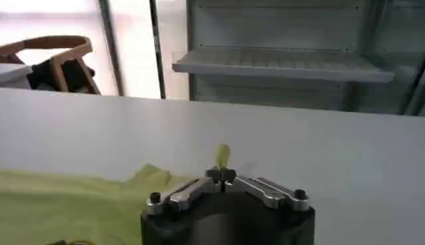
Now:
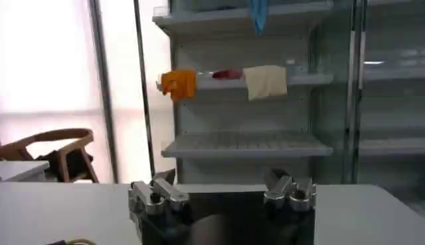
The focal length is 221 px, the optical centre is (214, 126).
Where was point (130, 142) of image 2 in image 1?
[135, 55]
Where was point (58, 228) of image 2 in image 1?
[18, 152]
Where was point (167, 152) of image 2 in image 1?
[178, 66]
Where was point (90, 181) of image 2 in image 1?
[92, 95]
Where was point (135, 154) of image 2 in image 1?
[141, 70]
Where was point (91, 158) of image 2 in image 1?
[93, 72]
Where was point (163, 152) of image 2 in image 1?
[173, 66]
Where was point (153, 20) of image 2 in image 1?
out of view
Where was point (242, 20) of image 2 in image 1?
out of view
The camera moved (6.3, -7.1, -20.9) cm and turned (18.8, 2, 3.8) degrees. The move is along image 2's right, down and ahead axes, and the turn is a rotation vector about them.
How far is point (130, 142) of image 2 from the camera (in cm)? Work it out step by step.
In image 1: (135, 55)
Lens distortion: small
With the camera's turn undone = (135, 55) rotated by (-18.8, -2, -3.8) degrees = (128, 135)
Shift in y = 135 − 142 = -7 px, too small to triangulate
Depth by eye ≈ 193.3 cm
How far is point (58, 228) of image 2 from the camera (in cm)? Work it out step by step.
In image 1: (18, 152)
Lens distortion: small
With the camera's turn undone = (18, 152) rotated by (-18.8, -2, -3.8) degrees = (-15, 250)
Shift in x = -15 − 58 = -73 px
Pixels from centre = -15 − 214 = -229 px
Depth = (focal length × move right − pixels from centre × move ahead) ÷ shift = (221 × 6.3 − (-229) × (-20.9)) ÷ (-73) = (1392.3 − 4786.1) ÷ (-73) = -3393.8 ÷ (-73) = 46.5 cm
